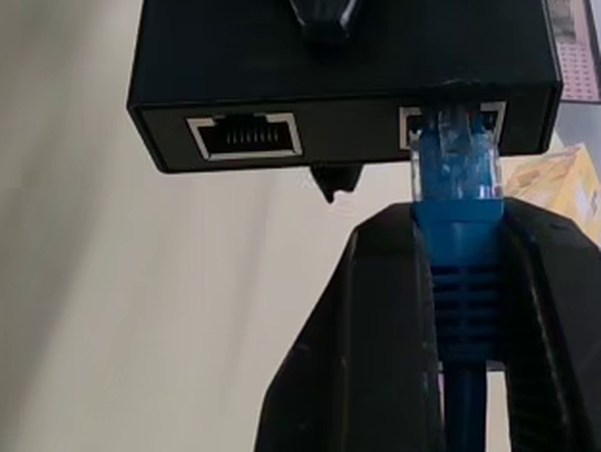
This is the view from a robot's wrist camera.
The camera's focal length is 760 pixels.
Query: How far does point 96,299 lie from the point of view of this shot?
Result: about 23.3 cm
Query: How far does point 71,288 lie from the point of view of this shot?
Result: about 22.5 cm
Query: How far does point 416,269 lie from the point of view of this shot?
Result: about 7.7 cm
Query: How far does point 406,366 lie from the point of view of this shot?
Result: about 6.5 cm
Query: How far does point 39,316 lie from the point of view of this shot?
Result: about 21.5 cm
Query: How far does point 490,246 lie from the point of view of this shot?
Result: about 8.6 cm
